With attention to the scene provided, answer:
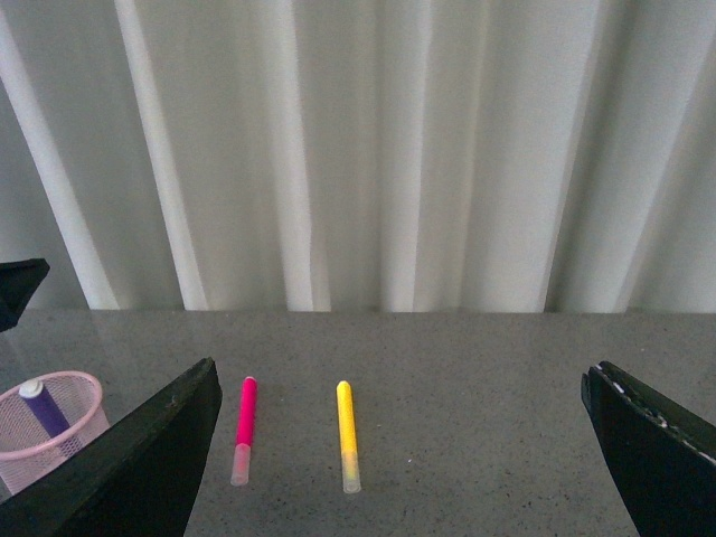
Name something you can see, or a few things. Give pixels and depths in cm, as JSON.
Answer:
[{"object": "yellow marker", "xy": [349, 437], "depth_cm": 43.4}, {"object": "pink cup", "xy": [78, 392], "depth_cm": 39.8}]

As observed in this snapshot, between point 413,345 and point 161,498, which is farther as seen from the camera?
point 413,345

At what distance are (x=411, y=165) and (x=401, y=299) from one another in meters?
0.199

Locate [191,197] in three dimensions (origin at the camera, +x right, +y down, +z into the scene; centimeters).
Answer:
(-21.2, -9.8, 56.7)

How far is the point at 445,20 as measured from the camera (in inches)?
18.28

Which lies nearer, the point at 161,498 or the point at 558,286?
the point at 161,498

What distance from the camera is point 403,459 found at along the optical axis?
1.383 feet

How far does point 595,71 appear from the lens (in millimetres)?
489

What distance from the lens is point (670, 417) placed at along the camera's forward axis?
0.252ft

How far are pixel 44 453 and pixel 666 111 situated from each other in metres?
0.678

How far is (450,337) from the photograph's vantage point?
59.3 centimetres

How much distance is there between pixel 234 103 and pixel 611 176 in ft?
1.567

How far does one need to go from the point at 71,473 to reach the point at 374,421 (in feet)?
1.383

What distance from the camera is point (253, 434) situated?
1.479ft

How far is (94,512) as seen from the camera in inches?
2.40

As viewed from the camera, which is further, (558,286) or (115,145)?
(558,286)

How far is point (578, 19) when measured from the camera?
453 mm

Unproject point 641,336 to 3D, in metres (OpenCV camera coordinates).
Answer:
(0.378, 0.083, 0.590)
